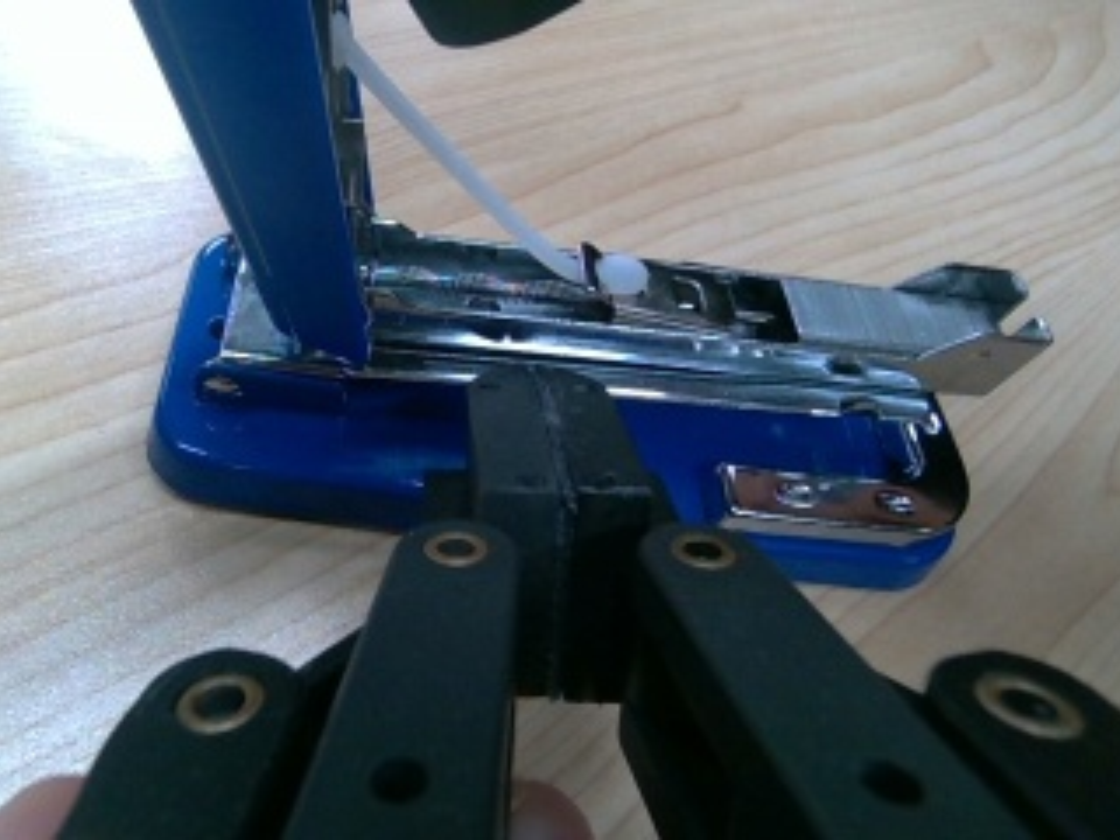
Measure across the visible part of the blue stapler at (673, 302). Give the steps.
Physical span: about 13.1 cm
Opposite edges: (207, 246), (1041, 347)
Span in pixels = sqrt((1041 - 207)^2 + (347 - 246)^2) = 840 px
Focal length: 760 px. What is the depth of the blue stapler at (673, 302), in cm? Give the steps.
Depth = focal length * physical span / span in pixels = 760 * 13.1 / 840 = 11.9 cm
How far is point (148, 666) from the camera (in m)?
0.099
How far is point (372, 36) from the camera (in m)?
0.192
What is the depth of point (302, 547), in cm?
11.2
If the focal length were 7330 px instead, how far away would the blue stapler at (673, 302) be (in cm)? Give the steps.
Depth = focal length * physical span / span in pixels = 7330 * 13.1 / 840 = 114.3 cm
